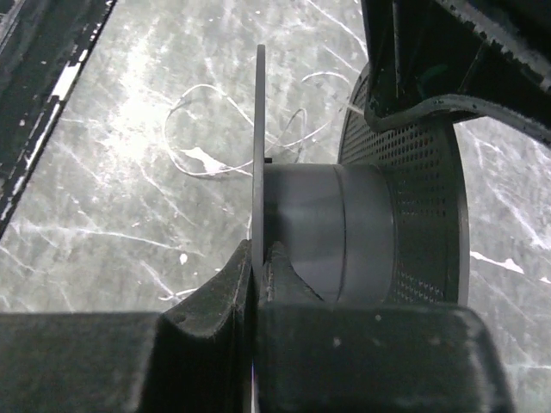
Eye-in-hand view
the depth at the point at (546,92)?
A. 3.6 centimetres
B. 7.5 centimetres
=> B.
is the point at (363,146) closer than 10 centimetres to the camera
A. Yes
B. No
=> B.
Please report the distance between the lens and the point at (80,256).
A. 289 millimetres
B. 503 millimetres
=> A.
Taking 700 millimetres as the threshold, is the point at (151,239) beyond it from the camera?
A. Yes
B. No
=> B.
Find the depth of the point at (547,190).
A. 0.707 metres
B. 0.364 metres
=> B.
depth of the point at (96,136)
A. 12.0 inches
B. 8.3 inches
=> A.
